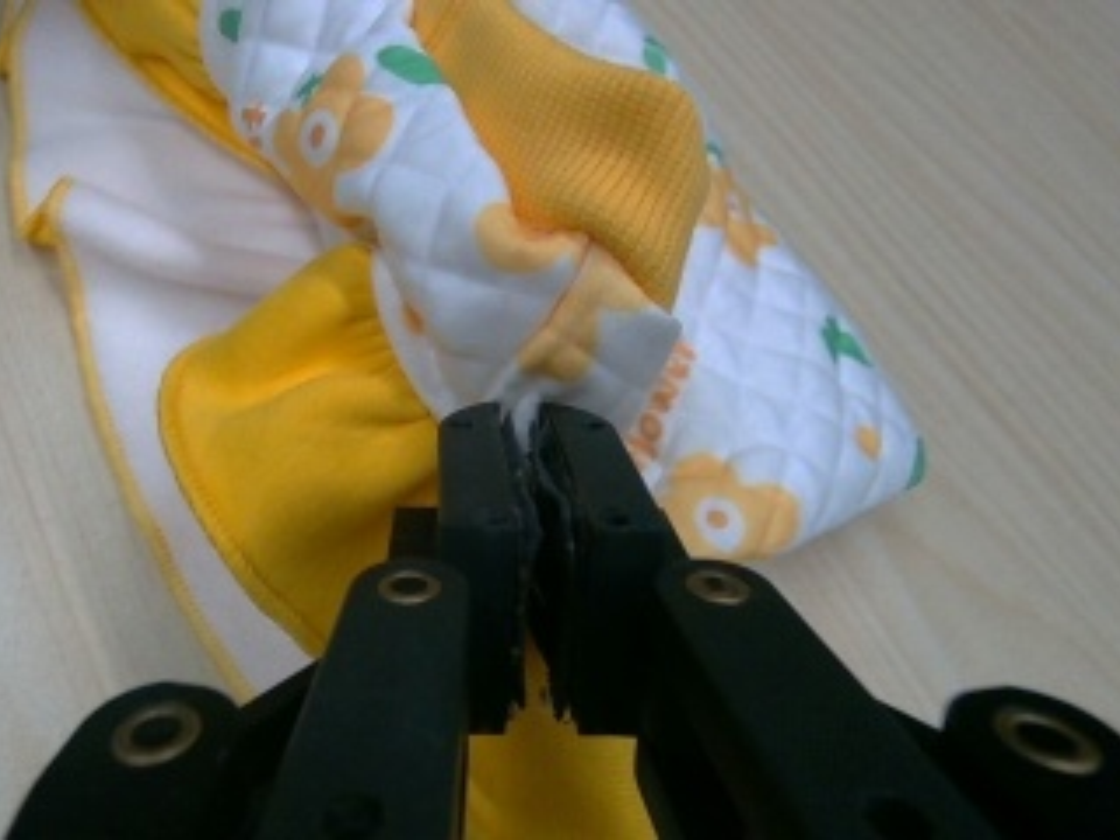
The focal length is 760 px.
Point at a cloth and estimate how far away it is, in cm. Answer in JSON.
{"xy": [309, 173], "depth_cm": 11.6}
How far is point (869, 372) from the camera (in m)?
0.155
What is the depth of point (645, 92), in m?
0.089
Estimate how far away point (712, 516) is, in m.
0.132
